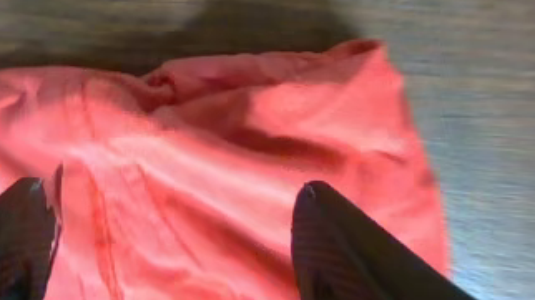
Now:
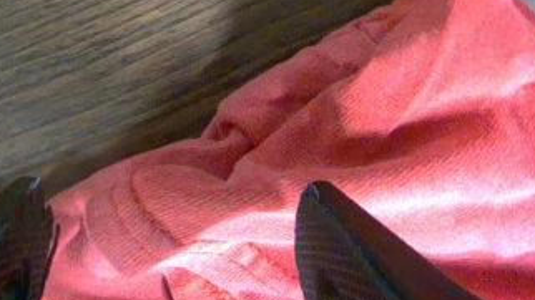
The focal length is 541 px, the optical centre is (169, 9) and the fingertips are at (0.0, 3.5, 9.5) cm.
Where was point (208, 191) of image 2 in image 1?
[136, 115]
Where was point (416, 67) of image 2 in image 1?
[313, 102]
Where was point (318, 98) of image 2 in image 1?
[238, 91]
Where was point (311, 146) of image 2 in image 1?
[219, 121]
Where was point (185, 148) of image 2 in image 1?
[126, 80]
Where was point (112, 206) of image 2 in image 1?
[61, 94]
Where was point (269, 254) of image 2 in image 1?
[148, 180]
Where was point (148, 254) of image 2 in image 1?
[70, 138]
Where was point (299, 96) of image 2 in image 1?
[225, 83]
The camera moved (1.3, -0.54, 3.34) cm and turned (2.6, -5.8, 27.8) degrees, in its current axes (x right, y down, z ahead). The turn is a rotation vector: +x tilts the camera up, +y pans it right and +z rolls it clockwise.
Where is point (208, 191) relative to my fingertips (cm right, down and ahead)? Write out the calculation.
In image 1: (136, 115)
Lens distortion: small
With the camera's turn undone = (136, 115) rotated by (-2.6, 5.8, -27.8) degrees = (249, 130)
Parallax in y = 130 - 191 = -61 px
Pixels from centre = 130 - 9 = 121 px
Depth = (focal length × move down - pixels from centre × move ahead) / parallax = (541 × (-0.54) - 121 × 3.34) / (-61) = (-292.14 - 404.14) / (-61) = -696.28 / (-61) = 11.4 cm
Right of the camera = (x - centre x) × depth / focal length = (208 - 169) × 11.4 / 541 = 0.8 cm
Down from the camera = (y - centre y) × depth / focal length = (191 - 9) × 11.4 / 541 = 3.8 cm
Offset = (right, down, depth) - fingertips = (0.8, 3.8, 11.4) - (0.0, 3.5, 9.5) = (0.8, 0.3, 1.9) cm
Between the fingers? no
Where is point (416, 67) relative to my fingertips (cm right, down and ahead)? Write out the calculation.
In image 1: (313, 102)
Lens distortion: small
With the camera's turn undone = (313, 102) rotated by (-2.6, 5.8, -27.8) degrees = (407, 35)
Parallax in y = 35 - 67 = -32 px
Pixels from centre = 35 - 9 = 26 px
Depth = (focal length × move down - pixels from centre × move ahead) / parallax = (541 × (-0.54) - 26 × 3.34) / (-32) = (-292.14 - 86.84) / (-32) = -378.98 / (-32) = 11.8 cm
Right of the camera = (x - centre x) × depth / focal length = (416 - 169) × 11.8 / 541 = 5.4 cm
Down from the camera = (y - centre y) × depth / focal length = (67 - 9) × 11.8 / 541 = 1.3 cm
Offset = (right, down, depth) - fingertips = (5.4, 1.3, 11.8) - (0.0, 3.5, 9.5) = (5.4, -2.2, 2.3) cm
Between the fingers? no
